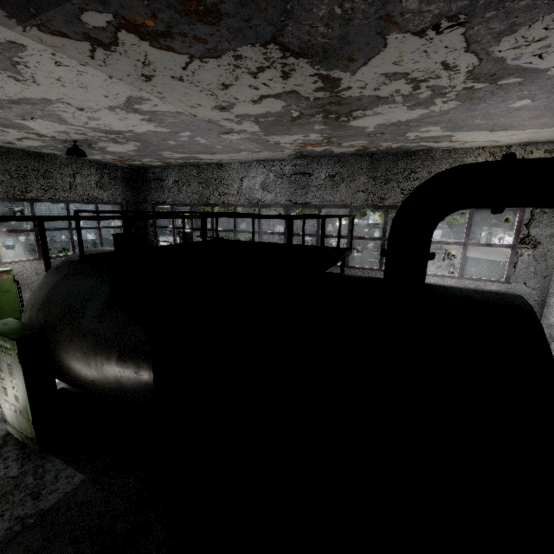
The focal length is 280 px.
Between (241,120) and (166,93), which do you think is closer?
(166,93)

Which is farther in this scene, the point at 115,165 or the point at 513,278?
the point at 115,165

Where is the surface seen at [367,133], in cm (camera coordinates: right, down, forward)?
(248, -393, 760)

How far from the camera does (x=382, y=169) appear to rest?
1004cm

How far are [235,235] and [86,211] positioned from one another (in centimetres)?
912

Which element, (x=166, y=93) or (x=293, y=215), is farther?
(x=166, y=93)

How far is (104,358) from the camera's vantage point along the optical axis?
4906 millimetres

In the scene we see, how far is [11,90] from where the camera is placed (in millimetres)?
5254

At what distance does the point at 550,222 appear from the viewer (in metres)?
8.39

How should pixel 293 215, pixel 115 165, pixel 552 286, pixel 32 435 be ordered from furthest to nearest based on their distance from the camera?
1. pixel 115 165
2. pixel 552 286
3. pixel 32 435
4. pixel 293 215

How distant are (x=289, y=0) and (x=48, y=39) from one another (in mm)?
3233

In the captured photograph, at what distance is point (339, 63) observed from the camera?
4074mm

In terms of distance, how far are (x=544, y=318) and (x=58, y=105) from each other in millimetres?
14353

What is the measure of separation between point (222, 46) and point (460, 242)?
30.5ft

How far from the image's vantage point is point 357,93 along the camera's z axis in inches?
199

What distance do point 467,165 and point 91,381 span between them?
7063mm

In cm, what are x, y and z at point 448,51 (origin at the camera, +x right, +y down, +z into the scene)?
(231, -303, 372)

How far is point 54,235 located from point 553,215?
126 feet

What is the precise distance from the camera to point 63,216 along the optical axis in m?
6.84

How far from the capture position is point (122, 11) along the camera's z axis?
3.10 m

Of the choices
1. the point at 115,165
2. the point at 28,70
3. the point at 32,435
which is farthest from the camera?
the point at 115,165

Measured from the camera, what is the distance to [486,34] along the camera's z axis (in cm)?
335

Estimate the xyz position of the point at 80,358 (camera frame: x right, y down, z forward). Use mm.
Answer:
(-3710, 1541, 5219)
